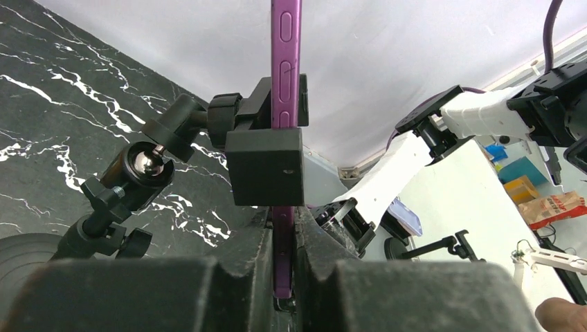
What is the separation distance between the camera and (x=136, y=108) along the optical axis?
43.4 centimetres

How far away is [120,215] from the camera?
17.9cm

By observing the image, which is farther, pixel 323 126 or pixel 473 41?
pixel 323 126

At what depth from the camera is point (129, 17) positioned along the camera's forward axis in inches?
18.09

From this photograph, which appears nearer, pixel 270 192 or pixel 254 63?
pixel 270 192

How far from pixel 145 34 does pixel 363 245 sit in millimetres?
471

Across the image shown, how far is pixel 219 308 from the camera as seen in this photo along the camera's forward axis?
0.037 m

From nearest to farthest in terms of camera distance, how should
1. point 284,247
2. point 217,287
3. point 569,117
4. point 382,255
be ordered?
point 217,287 → point 284,247 → point 569,117 → point 382,255

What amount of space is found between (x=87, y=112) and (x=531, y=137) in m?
0.537

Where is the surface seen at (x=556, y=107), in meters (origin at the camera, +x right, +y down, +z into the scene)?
(0.255, -0.058, 0.280)

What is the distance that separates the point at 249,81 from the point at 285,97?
0.500 meters

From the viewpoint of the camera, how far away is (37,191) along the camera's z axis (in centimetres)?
29.7

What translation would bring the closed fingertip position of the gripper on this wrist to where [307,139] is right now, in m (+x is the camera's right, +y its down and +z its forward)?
(0.048, -0.086, 0.548)

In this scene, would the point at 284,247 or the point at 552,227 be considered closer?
the point at 284,247

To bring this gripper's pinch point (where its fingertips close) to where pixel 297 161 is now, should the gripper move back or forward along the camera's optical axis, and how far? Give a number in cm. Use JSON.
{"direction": "back", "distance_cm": 5.8}

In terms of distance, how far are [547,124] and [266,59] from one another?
1.340 feet

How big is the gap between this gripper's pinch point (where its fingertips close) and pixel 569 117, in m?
0.284

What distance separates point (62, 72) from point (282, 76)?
1.392ft

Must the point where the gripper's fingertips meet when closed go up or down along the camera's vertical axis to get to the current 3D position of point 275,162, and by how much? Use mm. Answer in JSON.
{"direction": "up", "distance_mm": 20}

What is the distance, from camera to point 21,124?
0.317 m

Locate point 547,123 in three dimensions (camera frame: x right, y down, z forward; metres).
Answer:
(0.263, -0.046, 0.299)

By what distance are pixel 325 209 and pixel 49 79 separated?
39.0 cm

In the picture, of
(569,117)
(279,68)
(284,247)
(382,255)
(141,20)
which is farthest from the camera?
(382,255)

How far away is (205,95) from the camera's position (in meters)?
0.564

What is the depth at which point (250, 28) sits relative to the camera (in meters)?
0.485

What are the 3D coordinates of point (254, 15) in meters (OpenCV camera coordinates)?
(-0.053, -0.243, 0.472)

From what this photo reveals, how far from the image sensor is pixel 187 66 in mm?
525
